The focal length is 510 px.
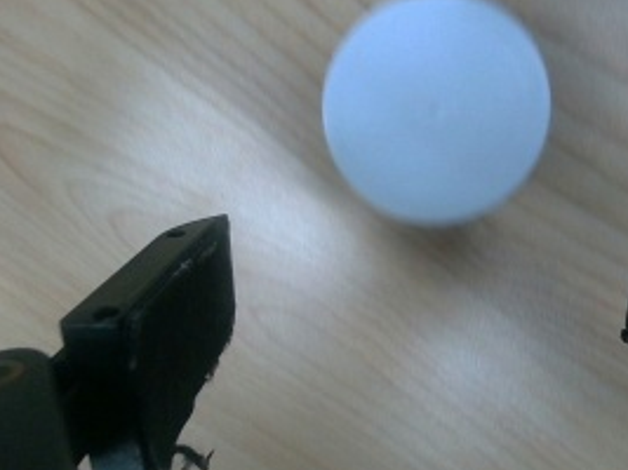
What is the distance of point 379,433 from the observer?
0.169m

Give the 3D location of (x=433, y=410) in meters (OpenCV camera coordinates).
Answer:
(0.039, 0.057, 0.163)

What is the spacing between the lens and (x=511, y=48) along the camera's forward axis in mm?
82

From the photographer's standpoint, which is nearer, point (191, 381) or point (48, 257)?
point (191, 381)

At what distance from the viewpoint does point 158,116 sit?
152 millimetres

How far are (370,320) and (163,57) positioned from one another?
0.318ft

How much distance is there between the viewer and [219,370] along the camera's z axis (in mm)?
171

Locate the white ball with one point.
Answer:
(436, 106)

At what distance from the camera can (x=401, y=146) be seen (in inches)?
3.55

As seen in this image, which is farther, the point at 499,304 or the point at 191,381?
the point at 499,304

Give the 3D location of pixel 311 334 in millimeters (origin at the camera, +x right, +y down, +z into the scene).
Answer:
(0, 31, 163)

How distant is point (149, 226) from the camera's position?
0.530 feet

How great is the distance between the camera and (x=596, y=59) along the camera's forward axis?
0.128 meters

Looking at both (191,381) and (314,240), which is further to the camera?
(314,240)

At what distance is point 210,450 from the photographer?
0.180 metres

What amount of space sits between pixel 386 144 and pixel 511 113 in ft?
0.074

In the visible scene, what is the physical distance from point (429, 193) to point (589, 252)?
0.080 meters

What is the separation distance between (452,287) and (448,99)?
0.258ft
